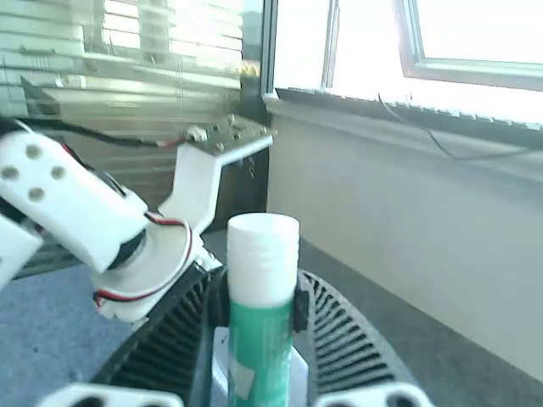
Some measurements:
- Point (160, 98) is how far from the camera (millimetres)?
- Roughly 708 millimetres from the viewpoint.
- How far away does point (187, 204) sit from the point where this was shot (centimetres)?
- It's about 19.6 centimetres away.
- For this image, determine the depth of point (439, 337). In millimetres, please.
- Roughly 535 millimetres from the viewpoint.
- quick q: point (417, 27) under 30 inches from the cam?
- no
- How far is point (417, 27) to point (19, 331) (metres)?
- The distance is about 1.036 metres.
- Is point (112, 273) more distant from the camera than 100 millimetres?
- yes
